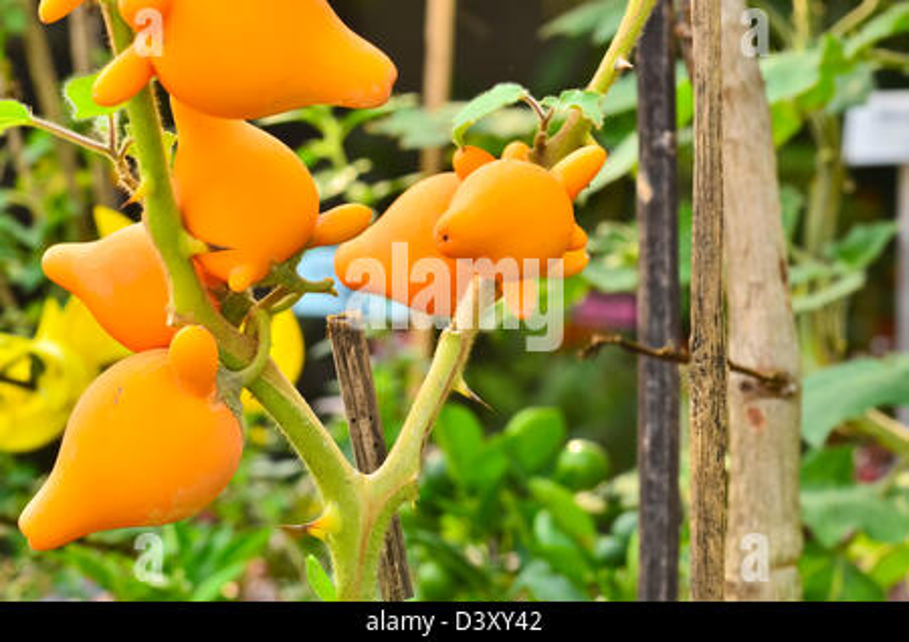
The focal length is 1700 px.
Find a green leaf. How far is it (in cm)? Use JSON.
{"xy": [469, 451], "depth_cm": 86.8}
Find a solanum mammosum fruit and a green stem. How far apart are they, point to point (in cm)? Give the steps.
Solanum mammosum fruit: at (140, 447), depth ≈ 38.0 cm
Green stem: at (73, 138), depth ≈ 40.3 cm
Difference across the image ≈ 7.4 cm
Depth difference = 40.3 - 38.0 = 2.3 cm
Straight-line distance = √(difference across the image² + depth difference²) = √(7.4² + 2.3²) = 7.7 cm
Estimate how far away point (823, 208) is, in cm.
104.9
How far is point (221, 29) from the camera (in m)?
0.372
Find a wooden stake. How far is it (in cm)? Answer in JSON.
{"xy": [368, 439], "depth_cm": 46.1}
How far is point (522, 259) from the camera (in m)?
0.403
